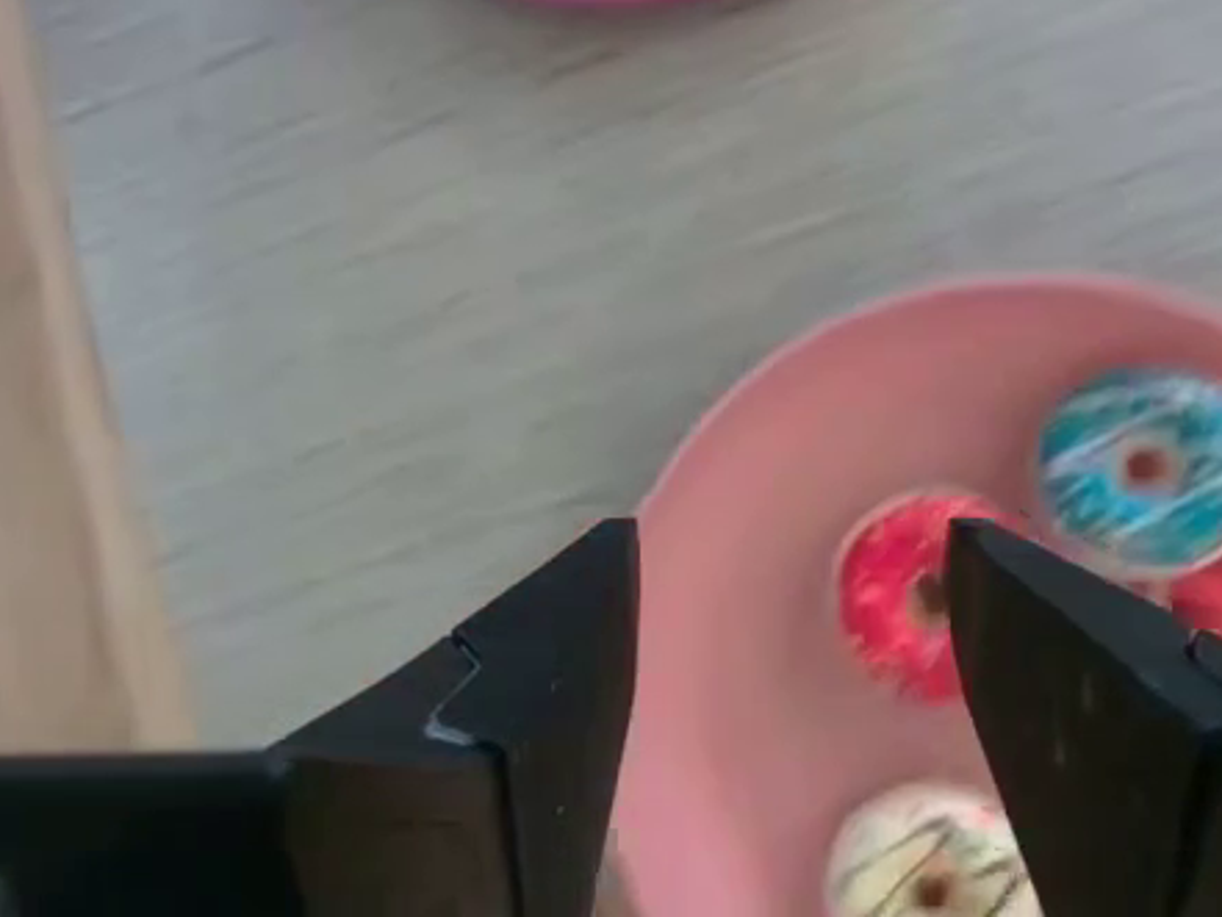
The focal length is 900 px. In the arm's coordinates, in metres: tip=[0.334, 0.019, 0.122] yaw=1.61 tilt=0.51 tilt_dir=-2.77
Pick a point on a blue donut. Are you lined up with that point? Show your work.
Blue donut: at (1154, 472)
Where the gripper would land: (851, 550)
Offset right in the image ≈ 0.068 m
Offset up in the image ≈ 0.018 m
Image right, in the arm's axes = (cos(yaw), sin(yaw)) = (cos(1.61), sin(1.61)) = (-0.039, 0.999)
Image up, in the arm's axes = (-sin(yaw), cos(yaw)) = (-0.999, -0.039)
Move = offset right * image right + offset up * image up = 0.068 * (-0.039, 0.999) + 0.018 * (-0.999, -0.039) = (-0.021, 0.067) m
Target = tip + move = (0.334, 0.019) + (-0.021, 0.067) = (0.313, 0.086) m
Distance to move = sqrt((-0.021)^2 + 0.067^2) = 0.070 m
Lined up (within 0.02 m)? 0.070 >= 0.02, so no
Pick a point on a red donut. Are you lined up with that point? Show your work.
Red donut: at (904, 594)
Where the gripper would land: (851, 550)
Offset right in the image ≈ 0.013 m
Offset up in the image ≈ -0.010 m
Image right, in the arm's axes = (cos(yaw), sin(yaw)) = (cos(1.61), sin(1.61)) = (-0.039, 0.999)
Image up, in the arm's axes = (-sin(yaw), cos(yaw)) = (-0.999, -0.039)
Move = offset right * image right + offset up * image up = 0.013 * (-0.039, 0.999) + (-0.010) * (-0.999, -0.039) = (0.009, 0.013) m
Target = tip + move = (0.334, 0.019) + (0.009, 0.013) = (0.343, 0.032) m
Distance to move = sqrt(0.009^2 + 0.013^2) = 0.016 m
Lined up (within 0.02 m)? 0.016 < 0.02, so yes
